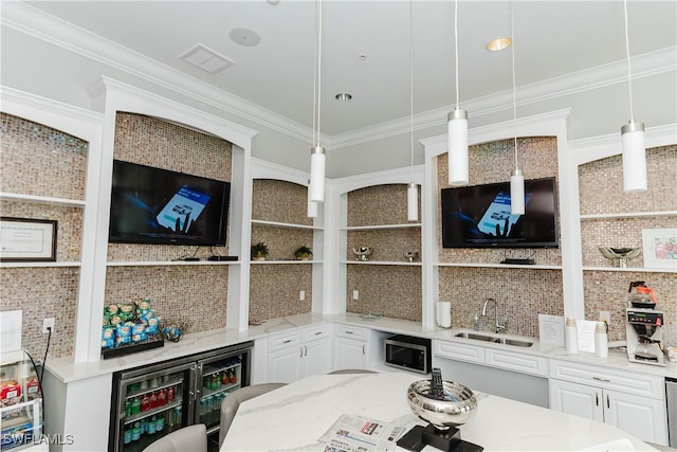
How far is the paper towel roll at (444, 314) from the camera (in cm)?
356.6
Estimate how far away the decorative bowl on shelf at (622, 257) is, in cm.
282.0
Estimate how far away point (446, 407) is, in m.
1.450
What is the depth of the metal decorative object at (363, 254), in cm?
441.4
